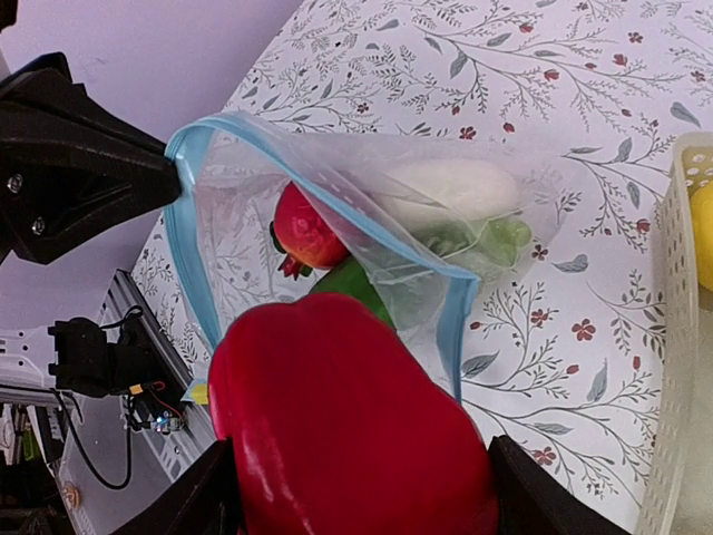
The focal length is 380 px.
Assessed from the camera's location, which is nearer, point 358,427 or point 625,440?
point 358,427

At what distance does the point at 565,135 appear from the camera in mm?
279

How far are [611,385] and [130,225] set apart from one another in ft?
2.25

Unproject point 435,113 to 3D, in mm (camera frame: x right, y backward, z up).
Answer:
(75, -347, 149)

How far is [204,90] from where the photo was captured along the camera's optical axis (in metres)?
0.55

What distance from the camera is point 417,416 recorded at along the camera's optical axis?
0.08m

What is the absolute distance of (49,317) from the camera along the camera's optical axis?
1.720 feet

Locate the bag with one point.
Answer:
(240, 223)

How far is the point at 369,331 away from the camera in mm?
97

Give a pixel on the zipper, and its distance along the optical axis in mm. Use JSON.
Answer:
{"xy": [185, 251], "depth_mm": 132}

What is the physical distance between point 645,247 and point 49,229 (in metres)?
0.35

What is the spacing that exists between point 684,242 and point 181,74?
64.9cm

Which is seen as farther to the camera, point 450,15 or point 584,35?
point 450,15

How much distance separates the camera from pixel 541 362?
249mm

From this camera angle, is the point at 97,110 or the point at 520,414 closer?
the point at 97,110

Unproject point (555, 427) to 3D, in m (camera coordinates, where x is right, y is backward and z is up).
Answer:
(0.142, -0.231, -0.116)

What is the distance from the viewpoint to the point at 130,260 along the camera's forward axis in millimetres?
597

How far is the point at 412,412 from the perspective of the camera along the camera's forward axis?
0.08 metres

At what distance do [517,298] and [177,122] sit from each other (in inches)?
22.03
